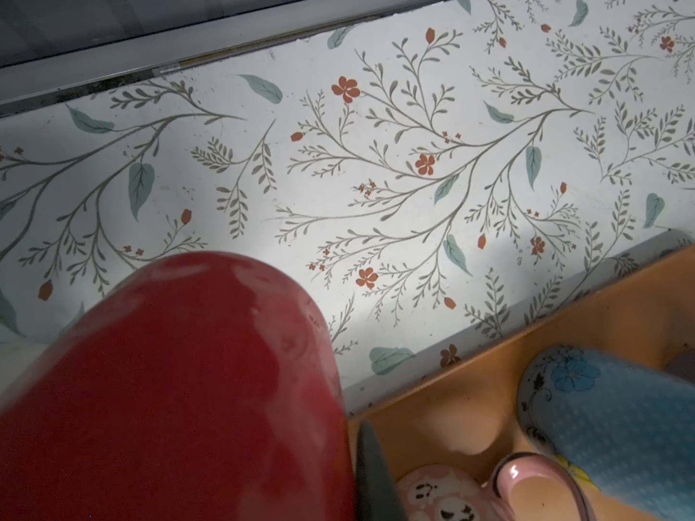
the point at x=466, y=365 farther than the point at x=606, y=409 by (millimeters):
49
viewer distance to the point at x=184, y=196 (millimeters):
204
distance between the point at x=388, y=275 and the point at x=606, y=409 (millimeters):
141
the point at x=365, y=65 distance from viewpoint (millimeters):
233
estimated depth of the point at x=380, y=272 (millimeters):
227
distance between the point at x=184, y=196 and the point at x=365, y=65 (millimeters):
153
